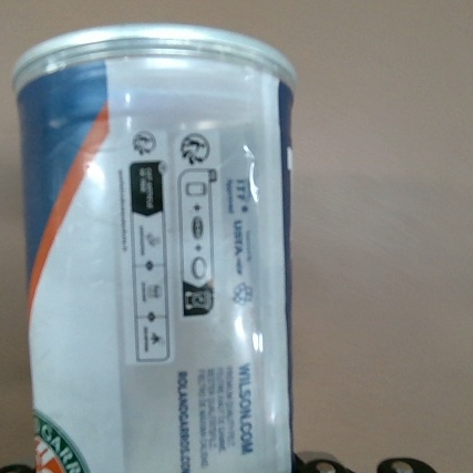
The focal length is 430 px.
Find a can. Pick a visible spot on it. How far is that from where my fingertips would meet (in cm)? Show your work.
Where the fingertips would meet: at (181, 423), depth ≈ 16.4 cm
Can: at (156, 124), depth ≈ 8.7 cm
Ahead = object depth − fingertip depth = 8.7 − 16.4 = -7.7 cm
Right of the fingertips ≈ 0.0 cm
Down from the fingertips ≈ -8.9 cm
Straight-line distance = √(ahead² + right² + down²) = √((-7.7)² + 0.0² + (-8.9)²) = 11.8 cm
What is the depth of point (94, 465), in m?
0.087
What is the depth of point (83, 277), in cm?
8.8
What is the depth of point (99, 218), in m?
0.087
